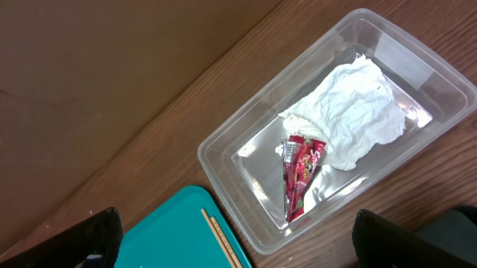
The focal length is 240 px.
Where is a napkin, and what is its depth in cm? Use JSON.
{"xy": [350, 115], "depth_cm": 37.0}
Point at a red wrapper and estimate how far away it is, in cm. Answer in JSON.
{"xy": [299, 175], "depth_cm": 36.0}
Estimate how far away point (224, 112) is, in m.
0.495
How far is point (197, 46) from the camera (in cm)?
46.8
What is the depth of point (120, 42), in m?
0.377
